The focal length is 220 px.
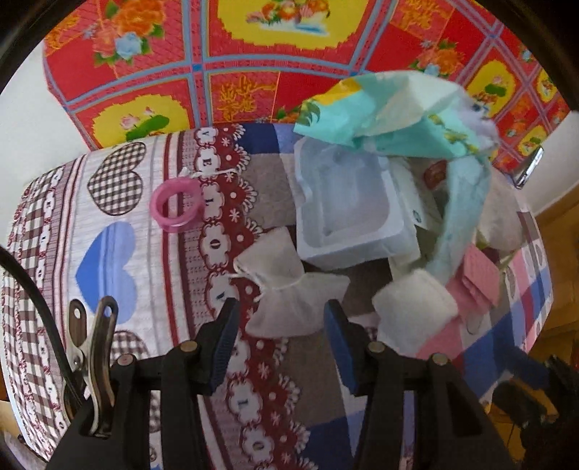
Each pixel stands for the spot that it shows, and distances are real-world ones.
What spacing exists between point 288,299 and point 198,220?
0.308ft

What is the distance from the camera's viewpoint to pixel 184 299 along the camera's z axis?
147 mm

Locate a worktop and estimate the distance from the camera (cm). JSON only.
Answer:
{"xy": [119, 253], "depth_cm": 14.9}

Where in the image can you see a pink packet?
(478,278)

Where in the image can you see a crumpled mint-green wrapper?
[376, 109]

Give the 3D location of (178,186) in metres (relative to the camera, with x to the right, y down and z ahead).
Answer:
(-0.089, -0.053, 0.173)

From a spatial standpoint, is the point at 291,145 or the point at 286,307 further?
the point at 291,145

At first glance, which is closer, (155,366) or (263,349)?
(155,366)

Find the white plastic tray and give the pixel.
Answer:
[347, 210]

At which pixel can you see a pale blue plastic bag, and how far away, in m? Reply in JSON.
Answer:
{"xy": [460, 217], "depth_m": 0.118}

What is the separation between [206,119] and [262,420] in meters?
0.279

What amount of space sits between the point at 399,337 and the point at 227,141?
21.8 centimetres

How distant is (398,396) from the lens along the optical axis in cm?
5.0

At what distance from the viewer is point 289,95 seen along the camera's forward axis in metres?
0.186

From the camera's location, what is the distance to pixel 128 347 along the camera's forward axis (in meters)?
0.126

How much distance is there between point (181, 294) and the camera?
5.83 inches

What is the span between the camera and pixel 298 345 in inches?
5.87

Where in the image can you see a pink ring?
(176, 206)

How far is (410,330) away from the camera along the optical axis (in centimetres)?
11.0

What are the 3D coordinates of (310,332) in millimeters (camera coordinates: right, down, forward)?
(21, 61, 152)

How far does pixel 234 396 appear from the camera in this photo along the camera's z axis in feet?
0.423

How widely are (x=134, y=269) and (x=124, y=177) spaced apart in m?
0.094
